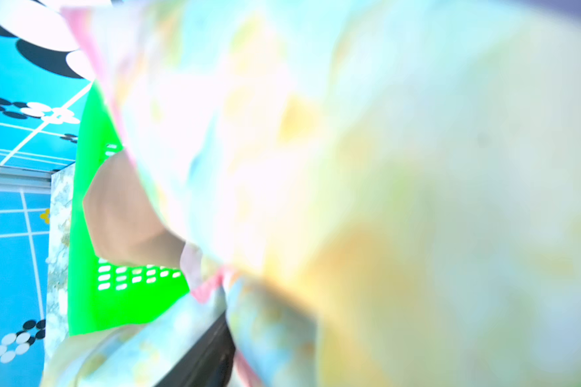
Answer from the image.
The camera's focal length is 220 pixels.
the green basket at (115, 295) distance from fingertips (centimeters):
21
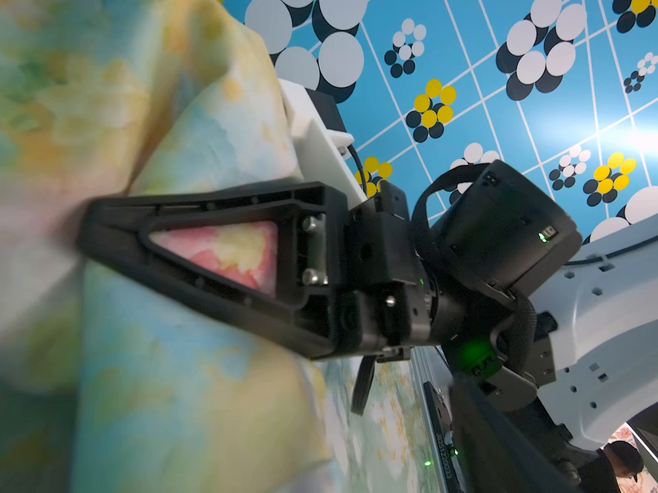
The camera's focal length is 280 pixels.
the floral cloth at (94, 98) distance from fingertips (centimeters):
11
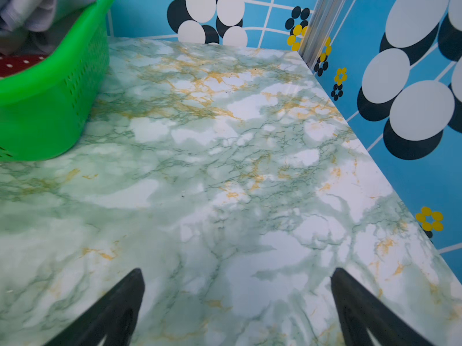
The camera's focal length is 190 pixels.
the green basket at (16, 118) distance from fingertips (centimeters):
20
